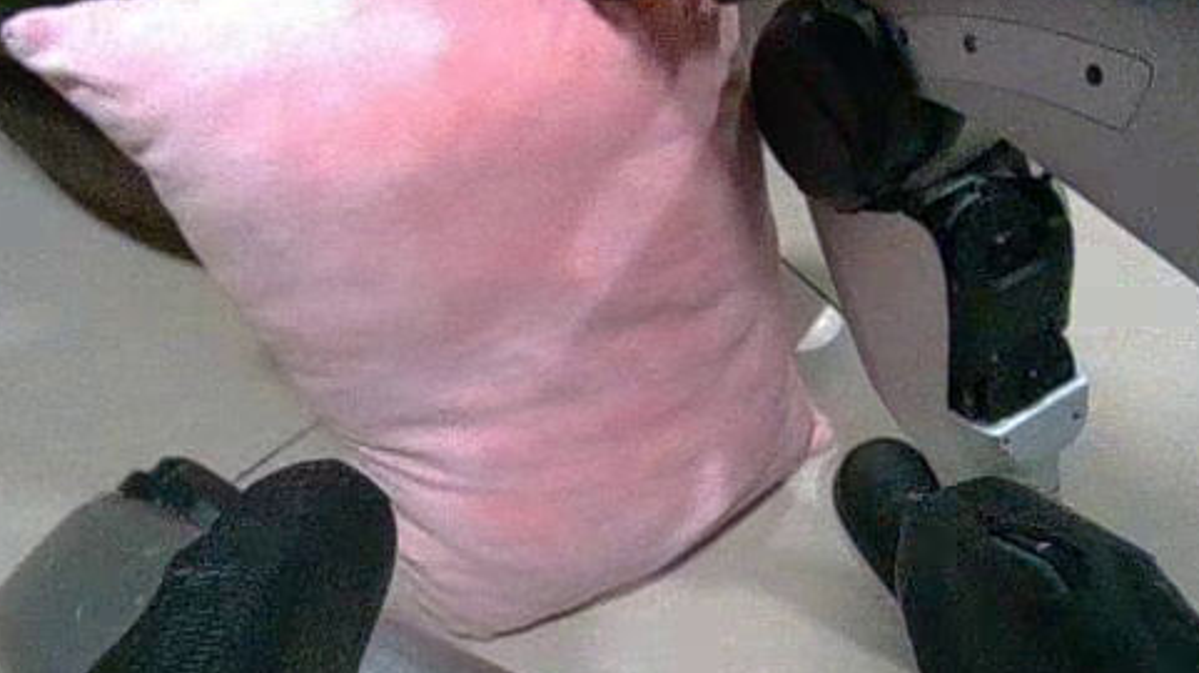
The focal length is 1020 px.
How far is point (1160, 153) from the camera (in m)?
0.26
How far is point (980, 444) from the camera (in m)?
0.45
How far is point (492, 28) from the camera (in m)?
0.37
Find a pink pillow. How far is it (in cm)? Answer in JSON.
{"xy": [467, 185], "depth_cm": 38.8}
